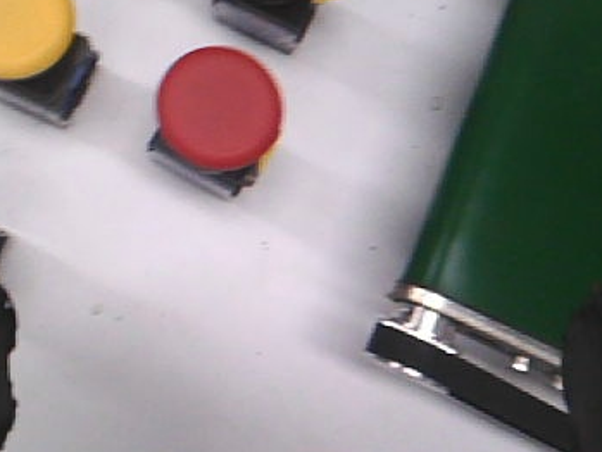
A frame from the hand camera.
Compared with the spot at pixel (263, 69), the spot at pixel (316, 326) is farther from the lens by 7.0 cm.
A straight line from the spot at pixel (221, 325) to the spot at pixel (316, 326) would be 3.6 cm long.
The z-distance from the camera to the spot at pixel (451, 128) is 34.0 cm.
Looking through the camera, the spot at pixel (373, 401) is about 32.4 cm away.
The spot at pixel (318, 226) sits 32.7 cm from the camera.
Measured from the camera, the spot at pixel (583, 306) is 11.2 cm away.
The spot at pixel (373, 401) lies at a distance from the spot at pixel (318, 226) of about 6.8 cm.
